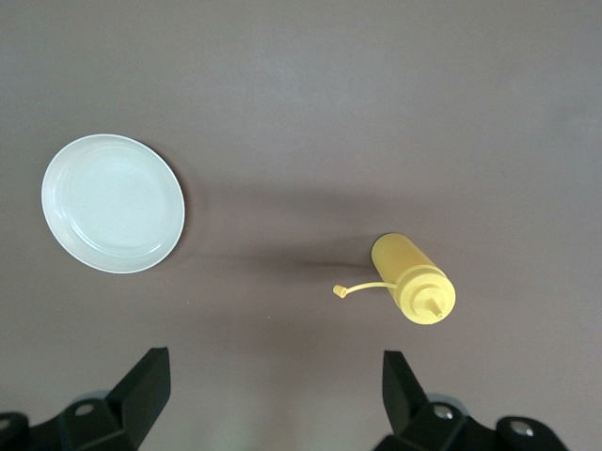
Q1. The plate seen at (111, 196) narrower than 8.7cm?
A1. No

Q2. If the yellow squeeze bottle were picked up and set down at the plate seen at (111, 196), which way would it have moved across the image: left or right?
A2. Left

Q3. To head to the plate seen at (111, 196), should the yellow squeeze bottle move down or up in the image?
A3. Up

